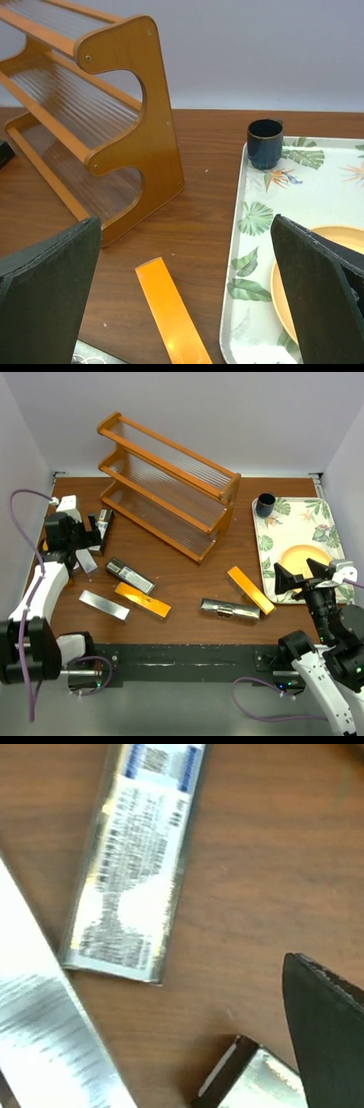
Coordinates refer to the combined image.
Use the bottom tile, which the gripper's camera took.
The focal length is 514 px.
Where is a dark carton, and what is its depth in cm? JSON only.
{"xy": [146, 809], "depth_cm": 24.5}
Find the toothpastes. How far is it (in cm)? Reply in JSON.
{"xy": [21, 1045], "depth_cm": 22.5}
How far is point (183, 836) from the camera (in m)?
0.245
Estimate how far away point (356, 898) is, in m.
0.293
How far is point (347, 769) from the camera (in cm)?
30.4
